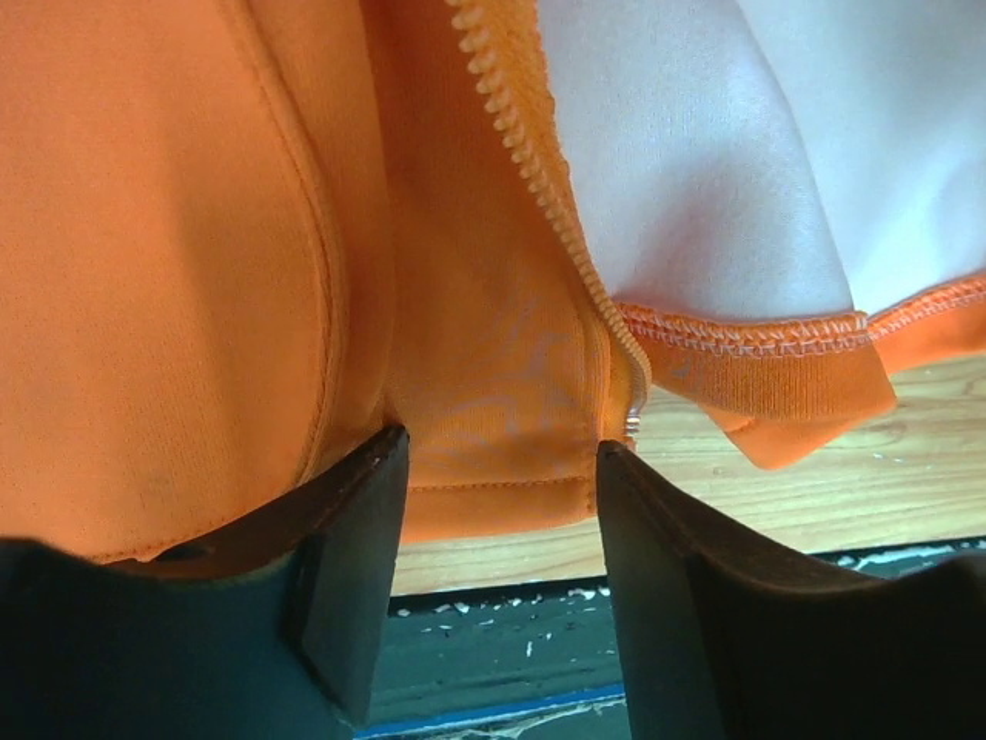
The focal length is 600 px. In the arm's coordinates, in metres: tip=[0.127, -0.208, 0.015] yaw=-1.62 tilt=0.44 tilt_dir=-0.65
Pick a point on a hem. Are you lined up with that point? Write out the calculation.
Hem: at (493, 494)
Going straight down, the gripper lands at: (499, 450)
Offset right in the image ≈ -0.001 m
Offset up in the image ≈ -0.013 m
Image right, in the arm's axes = (cos(yaw), sin(yaw)) = (cos(-1.62), sin(-1.62)) = (-0.049, -0.999)
Image up, in the arm's axes = (-sin(yaw), cos(yaw)) = (0.999, -0.049)
Move = offset right * image right + offset up * image up = -0.001 * (-0.049, -0.999) + (-0.013) * (0.999, -0.049) = (-0.013, 0.002) m
Goal = tip + move = (0.127, -0.208) + (-0.013, 0.002) = (0.114, -0.206) m
Length of the move = sqrt((-0.013)^2 + 0.002^2) = 0.013 m
Lined up (within 0.02 m)? 0.013 < 0.02, so yes
